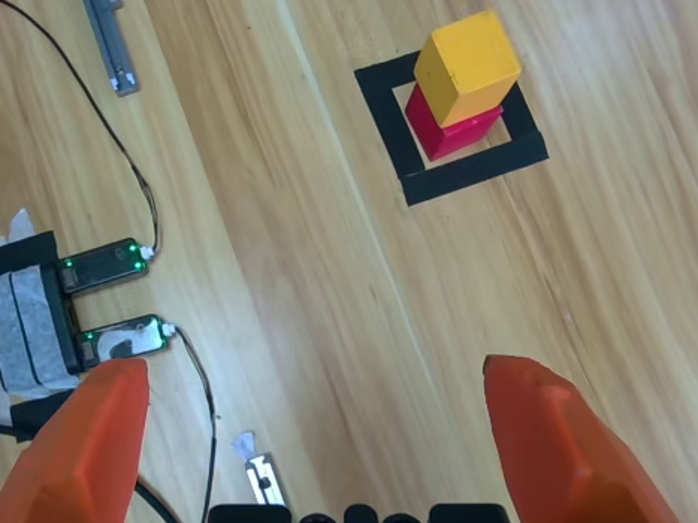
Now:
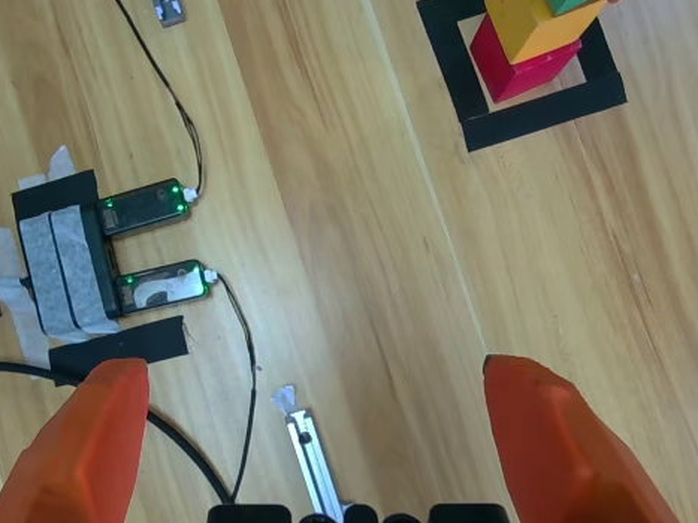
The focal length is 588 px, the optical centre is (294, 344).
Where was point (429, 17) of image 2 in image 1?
[366, 84]
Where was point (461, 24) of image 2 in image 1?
[395, 91]
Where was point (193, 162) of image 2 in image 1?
[149, 221]
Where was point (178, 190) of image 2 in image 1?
[135, 248]
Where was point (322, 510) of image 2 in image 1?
out of view
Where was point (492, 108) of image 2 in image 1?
[428, 165]
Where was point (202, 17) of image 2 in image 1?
[155, 87]
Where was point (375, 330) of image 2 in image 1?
[329, 376]
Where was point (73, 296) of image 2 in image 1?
[34, 353]
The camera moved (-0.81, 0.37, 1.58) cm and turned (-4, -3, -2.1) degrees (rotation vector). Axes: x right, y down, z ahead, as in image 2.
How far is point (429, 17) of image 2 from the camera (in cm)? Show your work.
Match in image 1: (366, 84)
Lens distortion: small
Corrected for the turn = (366, 84) rotated by (4, 3, 2.1) degrees = (411, 34)
Parallax in x = 411 − 429 = -18 px
Pixels from centre = 411 − 294 = 117 px
Depth = (focal length × move right − pixels from centre × move ahead) ÷ parallax = (588 × (-0.81) − 117 × 1.58) ÷ (-18) = (-476.28 − 184.86) ÷ (-18) = -661.14 ÷ (-18) = 36.7 cm
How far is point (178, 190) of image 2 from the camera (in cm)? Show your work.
Match in image 1: (135, 248)
Lens distortion: small
Corrected for the turn = (135, 248) rotated by (4, 3, 2.1) degrees = (170, 202)
Parallax in y = 202 − 190 = 12 px
Pixels from centre = 202 − 344 = -142 px
Depth = (focal length × move down − pixels from centre × move ahead) ÷ parallax = (588 × 0.37 − (-142) × 1.58) ÷ 12 = (217.56 − (-224.36)) ÷ 12 = 441.92 ÷ 12 = 36.8 cm
